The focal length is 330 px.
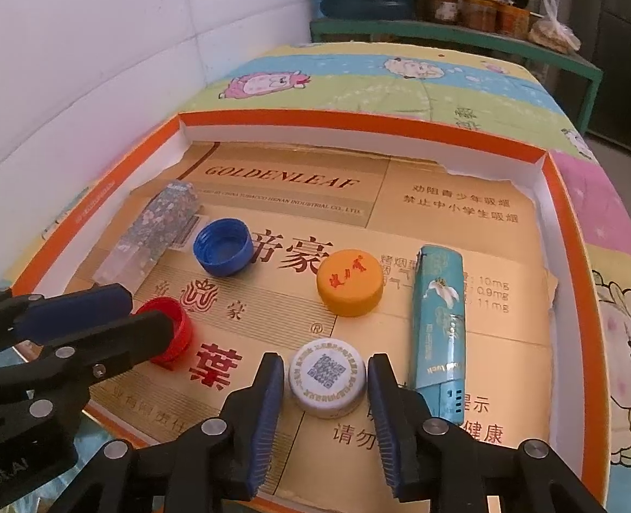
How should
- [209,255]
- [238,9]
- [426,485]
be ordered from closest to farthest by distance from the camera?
[426,485], [209,255], [238,9]

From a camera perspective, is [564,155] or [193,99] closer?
[564,155]

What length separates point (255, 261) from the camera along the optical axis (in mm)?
170

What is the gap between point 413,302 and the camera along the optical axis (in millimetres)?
140

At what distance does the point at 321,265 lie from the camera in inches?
5.90

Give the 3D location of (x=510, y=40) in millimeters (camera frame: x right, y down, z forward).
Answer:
(481, -556, 607)

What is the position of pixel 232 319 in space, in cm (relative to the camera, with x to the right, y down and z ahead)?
(-3.9, 2.9, 15.1)

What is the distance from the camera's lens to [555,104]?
1.103 feet

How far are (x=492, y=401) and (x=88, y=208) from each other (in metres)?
0.262

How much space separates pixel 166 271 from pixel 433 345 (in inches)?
5.62

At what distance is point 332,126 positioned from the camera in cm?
23.1

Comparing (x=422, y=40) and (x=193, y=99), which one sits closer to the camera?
(x=193, y=99)

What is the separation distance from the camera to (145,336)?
11.1 cm

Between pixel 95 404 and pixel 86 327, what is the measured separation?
0.127 feet

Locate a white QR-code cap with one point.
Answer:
(327,375)

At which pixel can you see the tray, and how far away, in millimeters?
(567, 241), 138 millimeters

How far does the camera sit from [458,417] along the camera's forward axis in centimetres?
10.2

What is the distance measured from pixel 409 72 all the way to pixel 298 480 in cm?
45.9

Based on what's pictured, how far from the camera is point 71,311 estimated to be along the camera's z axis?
0.376ft

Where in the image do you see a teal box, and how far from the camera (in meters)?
(437, 323), 0.125 meters
